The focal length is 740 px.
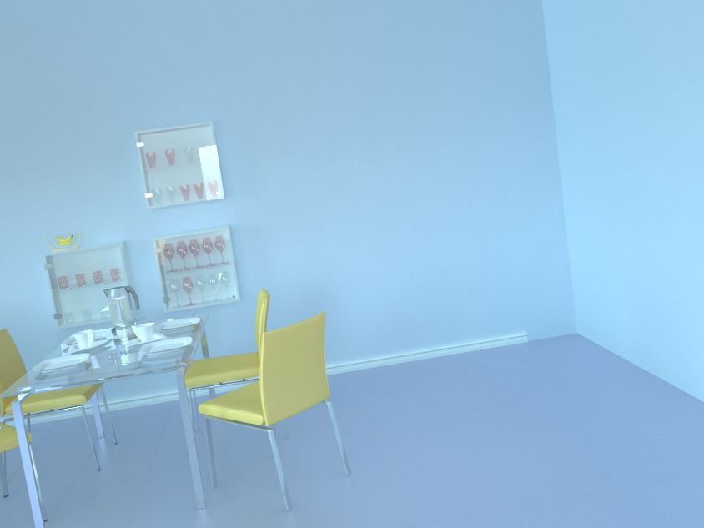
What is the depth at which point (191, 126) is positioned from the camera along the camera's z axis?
4.25m

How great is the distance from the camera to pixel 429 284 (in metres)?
4.70

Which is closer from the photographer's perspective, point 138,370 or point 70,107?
point 138,370

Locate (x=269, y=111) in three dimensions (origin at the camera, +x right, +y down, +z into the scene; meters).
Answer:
(-0.50, -0.92, 4.45)

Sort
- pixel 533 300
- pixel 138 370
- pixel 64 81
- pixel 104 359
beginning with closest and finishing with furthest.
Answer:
pixel 138 370 < pixel 104 359 < pixel 64 81 < pixel 533 300

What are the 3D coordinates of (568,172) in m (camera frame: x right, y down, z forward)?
(1.33, -0.56, 4.59)

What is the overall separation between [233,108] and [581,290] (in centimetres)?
242

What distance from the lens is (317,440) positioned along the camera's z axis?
3.53m

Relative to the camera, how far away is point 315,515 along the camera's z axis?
109 inches

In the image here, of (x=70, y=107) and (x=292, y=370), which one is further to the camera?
(x=70, y=107)

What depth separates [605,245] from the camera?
4.20 metres

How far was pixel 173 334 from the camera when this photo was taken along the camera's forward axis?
352 centimetres

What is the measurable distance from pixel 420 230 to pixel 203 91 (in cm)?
158

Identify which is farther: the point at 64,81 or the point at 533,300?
the point at 533,300

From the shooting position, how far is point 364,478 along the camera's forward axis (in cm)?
304

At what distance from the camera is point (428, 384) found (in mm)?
4178

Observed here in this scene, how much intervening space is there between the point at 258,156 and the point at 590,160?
6.35 ft

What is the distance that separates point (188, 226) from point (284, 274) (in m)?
0.65

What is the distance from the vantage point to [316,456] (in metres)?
3.34

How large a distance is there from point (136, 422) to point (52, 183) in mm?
1494

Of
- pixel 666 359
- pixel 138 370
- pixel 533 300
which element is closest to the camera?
pixel 138 370

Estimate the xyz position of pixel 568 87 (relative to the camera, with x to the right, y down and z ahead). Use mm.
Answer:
(1273, -1041, 4393)

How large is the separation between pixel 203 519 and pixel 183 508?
0.53ft
